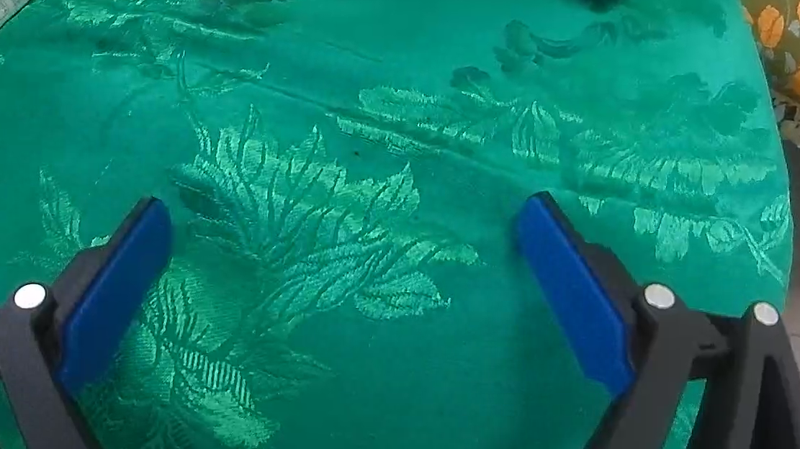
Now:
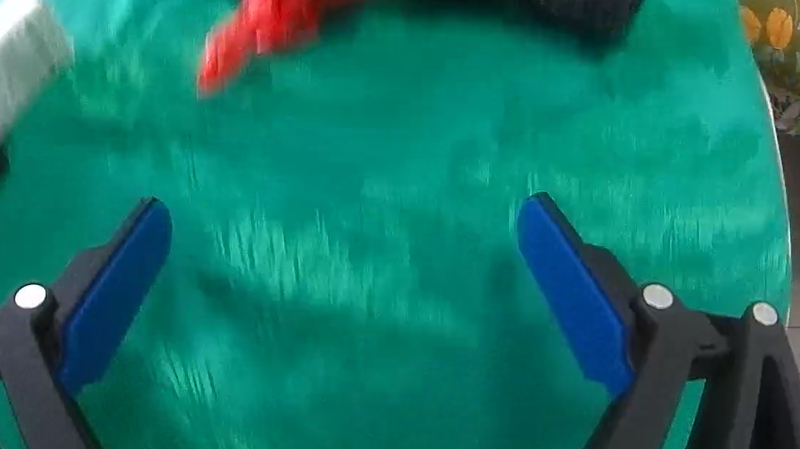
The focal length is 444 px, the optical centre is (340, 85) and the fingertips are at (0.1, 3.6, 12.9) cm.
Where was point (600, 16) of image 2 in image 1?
out of view
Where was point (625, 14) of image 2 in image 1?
out of view
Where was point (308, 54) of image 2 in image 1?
out of view
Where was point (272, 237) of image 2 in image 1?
[265, 149]
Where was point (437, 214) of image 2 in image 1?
[438, 132]
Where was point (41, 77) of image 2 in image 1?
out of view
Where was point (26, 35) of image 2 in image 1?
out of view
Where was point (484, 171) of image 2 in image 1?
[486, 94]
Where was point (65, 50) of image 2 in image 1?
out of view
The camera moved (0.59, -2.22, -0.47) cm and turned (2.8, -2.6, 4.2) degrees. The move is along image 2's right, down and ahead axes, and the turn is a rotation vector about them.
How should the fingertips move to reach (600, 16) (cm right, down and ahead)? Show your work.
Match in image 1: out of view, so can't triangulate
Depth ≈ 15.3 cm
Right of the camera ≈ 10.3 cm
Down from the camera ≈ -2.7 cm
From the fingertips = (right, down, depth) - fingertips = (10.3, -2.7, 15.3) - (0.1, 3.6, 12.9) = (10.2, -6.3, 2.4) cm
Between the fingers? no
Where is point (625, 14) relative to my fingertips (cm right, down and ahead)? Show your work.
Match in image 1: out of view, so can't triangulate
Depth ≈ 15.0 cm
Right of the camera ≈ 11.4 cm
Down from the camera ≈ -2.9 cm
From the fingertips = (right, down, depth) - fingertips = (11.4, -2.9, 15.0) - (0.1, 3.6, 12.9) = (11.3, -6.5, 2.1) cm
Between the fingers? no
